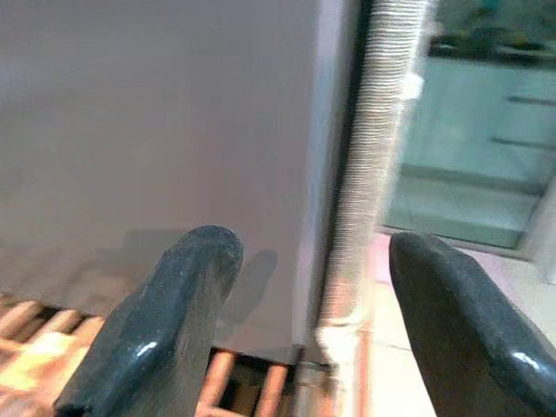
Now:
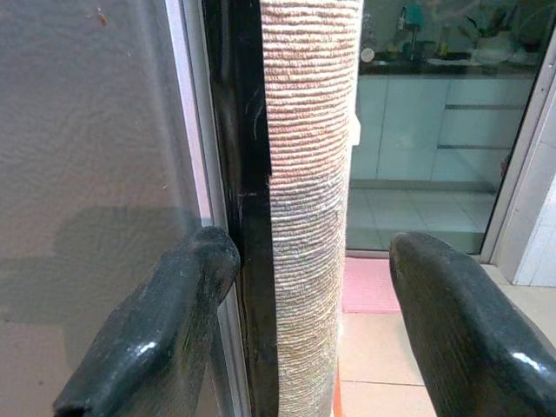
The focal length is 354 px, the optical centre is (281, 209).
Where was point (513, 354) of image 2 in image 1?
on the gripper
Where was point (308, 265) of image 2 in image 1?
moved
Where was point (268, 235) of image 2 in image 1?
moved
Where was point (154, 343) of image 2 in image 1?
on the gripper
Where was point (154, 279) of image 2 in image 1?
on the gripper
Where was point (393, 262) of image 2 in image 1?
on the gripper
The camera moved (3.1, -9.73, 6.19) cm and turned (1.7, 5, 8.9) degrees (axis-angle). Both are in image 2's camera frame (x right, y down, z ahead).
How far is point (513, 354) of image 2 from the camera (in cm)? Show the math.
Match in image 1: it moves with the camera, so can't triangulate
Depth: about 5.5 cm
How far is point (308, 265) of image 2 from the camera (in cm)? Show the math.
Match in image 1: it moved, so can't triangulate
Depth: about 10.8 cm
